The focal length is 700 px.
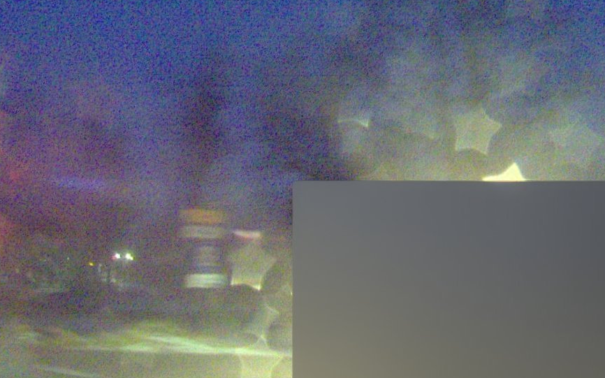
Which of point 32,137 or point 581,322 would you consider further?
point 32,137

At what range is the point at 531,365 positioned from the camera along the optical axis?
8490 millimetres

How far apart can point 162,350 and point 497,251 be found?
5787mm

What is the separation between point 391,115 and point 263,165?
221 inches

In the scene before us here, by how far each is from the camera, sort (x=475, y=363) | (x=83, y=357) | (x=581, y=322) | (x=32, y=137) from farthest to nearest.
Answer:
(x=32, y=137) > (x=83, y=357) > (x=581, y=322) > (x=475, y=363)

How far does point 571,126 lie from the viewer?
3091 cm

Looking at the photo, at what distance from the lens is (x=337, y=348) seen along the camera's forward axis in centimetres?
1265

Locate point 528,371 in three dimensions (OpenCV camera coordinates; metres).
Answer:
(2.80, 2.20, 8.50)

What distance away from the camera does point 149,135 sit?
23.7 m

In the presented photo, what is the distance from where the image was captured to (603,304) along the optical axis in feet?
34.5

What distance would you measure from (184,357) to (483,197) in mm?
20678

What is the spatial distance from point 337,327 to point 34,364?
7.22 metres

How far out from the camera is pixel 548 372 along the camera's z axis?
882 centimetres

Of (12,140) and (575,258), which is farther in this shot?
(12,140)

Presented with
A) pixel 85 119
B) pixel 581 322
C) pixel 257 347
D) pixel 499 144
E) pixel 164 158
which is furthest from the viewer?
pixel 499 144

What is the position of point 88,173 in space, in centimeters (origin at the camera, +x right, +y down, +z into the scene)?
(-711, -47, 2324)

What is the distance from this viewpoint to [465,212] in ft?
95.8

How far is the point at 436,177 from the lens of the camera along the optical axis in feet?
83.8

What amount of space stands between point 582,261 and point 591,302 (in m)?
0.60

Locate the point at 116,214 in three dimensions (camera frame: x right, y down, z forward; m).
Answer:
(-6.59, 0.92, 24.69)

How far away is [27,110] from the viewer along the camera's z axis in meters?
29.0

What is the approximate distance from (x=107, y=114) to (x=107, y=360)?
50.0 ft

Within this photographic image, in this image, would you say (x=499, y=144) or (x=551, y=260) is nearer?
(x=551, y=260)
